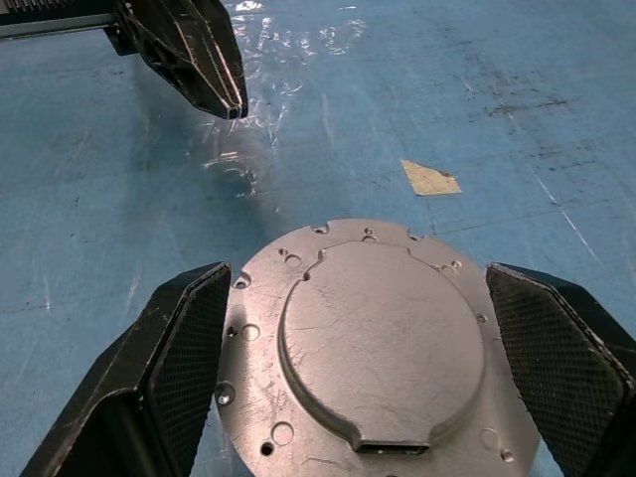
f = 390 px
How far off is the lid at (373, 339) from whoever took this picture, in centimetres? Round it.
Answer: 9
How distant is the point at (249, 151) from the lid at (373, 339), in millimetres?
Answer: 160
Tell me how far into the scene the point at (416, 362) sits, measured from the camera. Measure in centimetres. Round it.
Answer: 8
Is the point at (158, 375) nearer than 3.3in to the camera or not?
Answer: Yes
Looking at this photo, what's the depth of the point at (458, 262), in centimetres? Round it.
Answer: 11
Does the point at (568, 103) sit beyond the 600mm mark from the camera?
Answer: No
